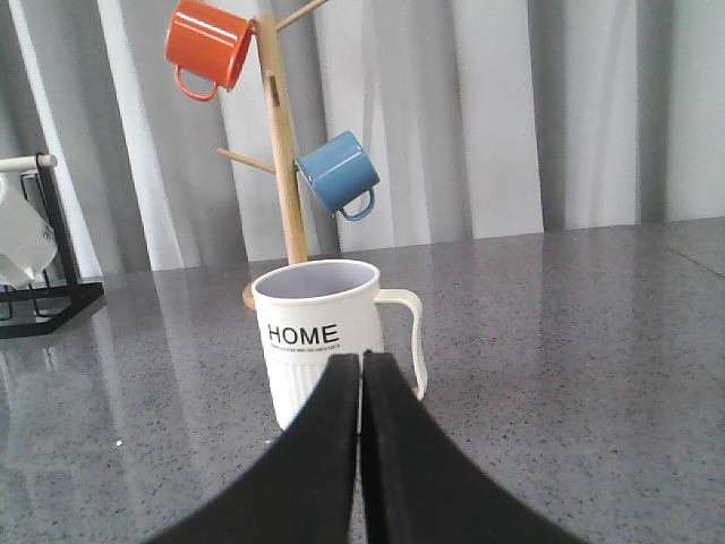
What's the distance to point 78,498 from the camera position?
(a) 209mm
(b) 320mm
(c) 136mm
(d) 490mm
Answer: b
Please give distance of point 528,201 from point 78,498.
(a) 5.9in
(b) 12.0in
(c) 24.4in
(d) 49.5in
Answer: c
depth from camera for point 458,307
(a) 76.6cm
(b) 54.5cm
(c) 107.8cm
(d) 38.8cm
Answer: b
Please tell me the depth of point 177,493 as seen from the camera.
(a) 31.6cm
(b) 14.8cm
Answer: a
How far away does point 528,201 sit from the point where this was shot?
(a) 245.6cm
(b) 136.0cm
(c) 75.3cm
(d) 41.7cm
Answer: c
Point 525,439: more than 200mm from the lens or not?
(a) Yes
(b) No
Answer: a
